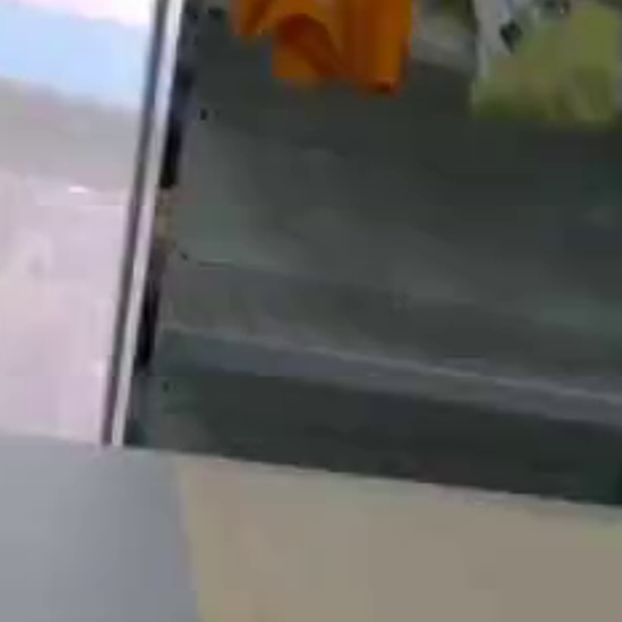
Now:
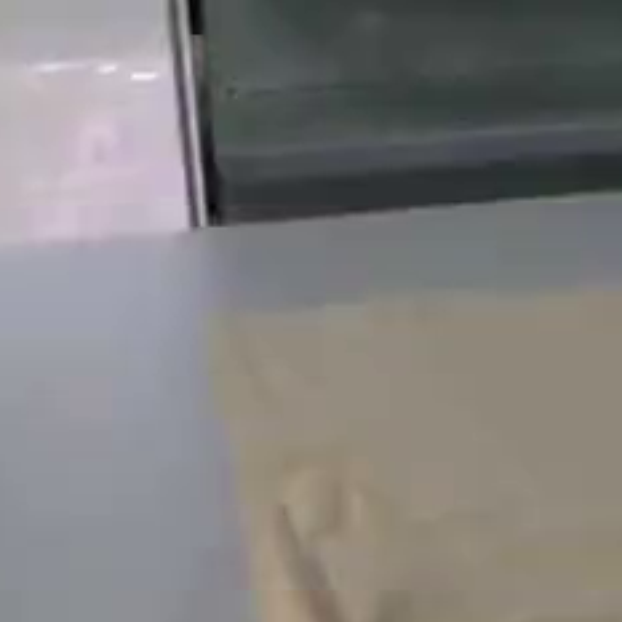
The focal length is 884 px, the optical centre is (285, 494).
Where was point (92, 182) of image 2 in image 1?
[11, 311]
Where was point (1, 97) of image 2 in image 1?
out of view
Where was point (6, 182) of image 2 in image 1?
out of view
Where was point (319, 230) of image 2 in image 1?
[287, 488]
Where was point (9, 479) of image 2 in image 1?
out of view
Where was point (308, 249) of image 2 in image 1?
[272, 518]
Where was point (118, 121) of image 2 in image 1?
[57, 256]
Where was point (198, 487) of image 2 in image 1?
out of view
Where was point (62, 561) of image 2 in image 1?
out of view
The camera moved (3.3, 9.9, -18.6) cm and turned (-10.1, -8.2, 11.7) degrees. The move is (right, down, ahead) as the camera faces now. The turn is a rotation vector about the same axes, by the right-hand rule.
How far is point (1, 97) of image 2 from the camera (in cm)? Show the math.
Match in image 1: out of view, so can't triangulate
Depth ≈ 159.5 cm
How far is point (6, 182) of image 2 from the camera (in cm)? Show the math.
Match in image 1: out of view, so can't triangulate
Depth ≈ 167.8 cm
